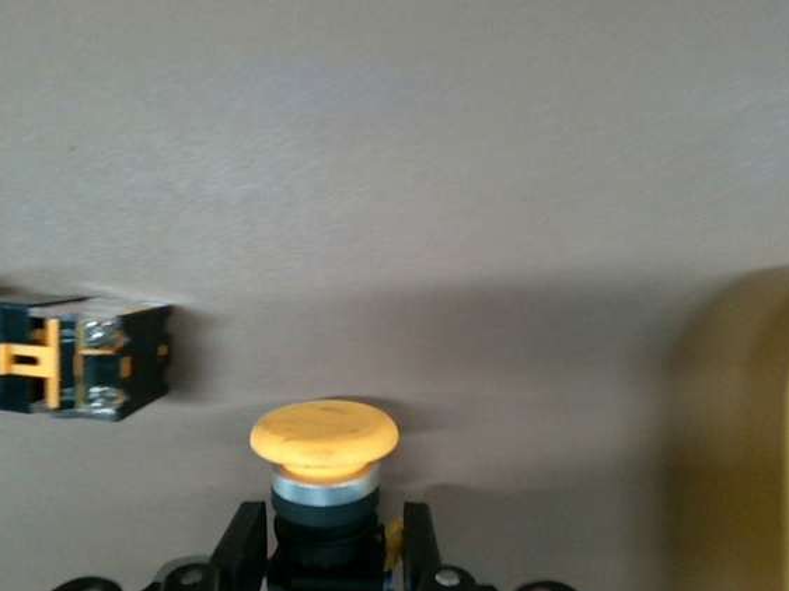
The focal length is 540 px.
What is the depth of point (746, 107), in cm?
15.0
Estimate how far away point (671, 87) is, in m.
0.151
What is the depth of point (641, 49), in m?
0.150
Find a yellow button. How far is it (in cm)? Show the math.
Location: (324, 440)
Edges: (251, 441), (397, 441)
Size in pixels = 397 - 251 = 146 px
Real size: about 3.9 cm
Distance = focal length * real size / size in pixels = 540 * 3.9 / 146 = 14.4 cm
